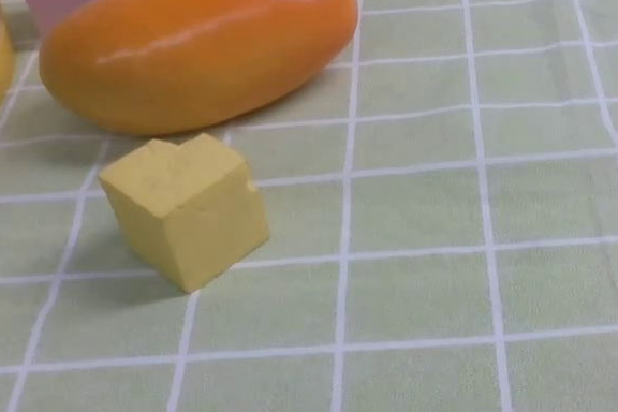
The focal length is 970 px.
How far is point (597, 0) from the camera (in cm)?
42.7
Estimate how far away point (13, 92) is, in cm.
41.9
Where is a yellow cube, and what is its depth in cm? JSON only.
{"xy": [184, 195], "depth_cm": 30.5}
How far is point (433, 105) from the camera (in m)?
0.383
